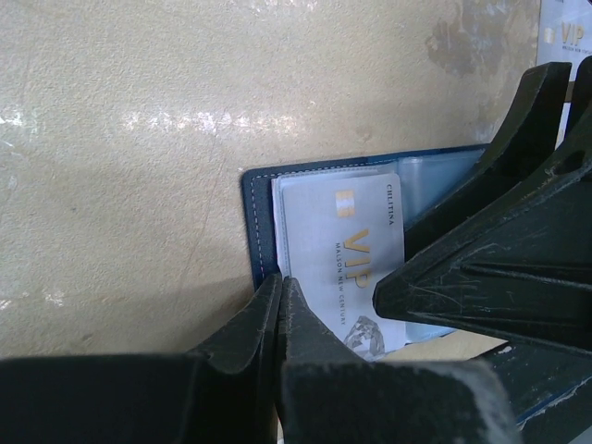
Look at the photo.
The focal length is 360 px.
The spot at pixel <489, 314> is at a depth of 12.9 cm.
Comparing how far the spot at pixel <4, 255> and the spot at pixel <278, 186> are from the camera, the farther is the spot at pixel <278, 186>.
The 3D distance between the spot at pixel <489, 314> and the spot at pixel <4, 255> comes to 16.1 cm.
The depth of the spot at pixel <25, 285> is 11.2 cm.
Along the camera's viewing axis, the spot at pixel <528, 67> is 21.6 cm out.
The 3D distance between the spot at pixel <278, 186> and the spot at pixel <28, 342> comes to 9.9 cm.
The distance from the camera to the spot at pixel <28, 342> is 11.4 cm.
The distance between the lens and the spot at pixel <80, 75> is 11.1 cm.
